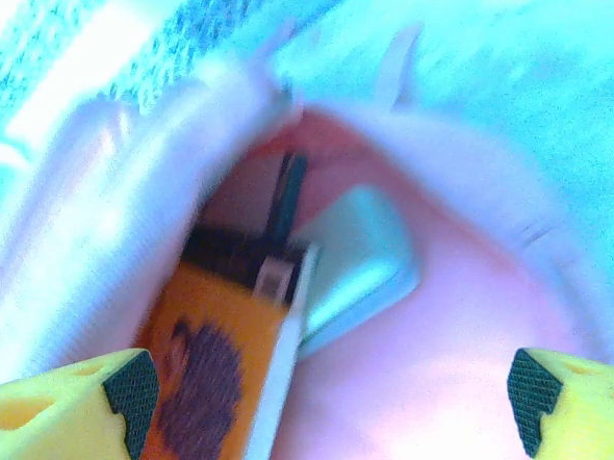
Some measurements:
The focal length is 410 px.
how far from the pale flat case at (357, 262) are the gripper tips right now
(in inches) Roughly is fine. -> 6in
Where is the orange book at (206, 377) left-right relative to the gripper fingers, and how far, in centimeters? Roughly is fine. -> 8cm to the left
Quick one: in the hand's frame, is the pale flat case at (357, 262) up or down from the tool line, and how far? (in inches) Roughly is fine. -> 2in down
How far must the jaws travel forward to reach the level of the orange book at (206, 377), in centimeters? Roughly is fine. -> 12cm
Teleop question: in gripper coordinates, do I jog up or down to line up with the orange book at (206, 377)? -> down
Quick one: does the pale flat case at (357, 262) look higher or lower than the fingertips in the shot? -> higher
